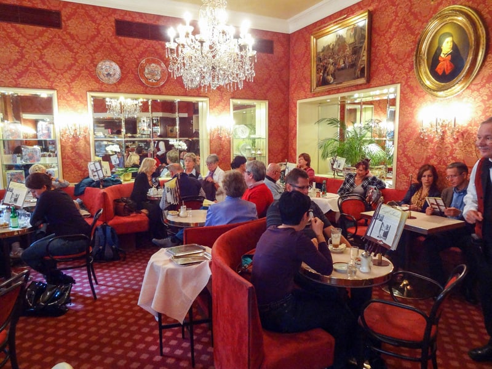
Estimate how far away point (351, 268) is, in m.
2.365
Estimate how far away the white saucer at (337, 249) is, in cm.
283.8
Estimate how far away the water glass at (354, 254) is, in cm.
266.8
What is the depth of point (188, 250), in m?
2.891
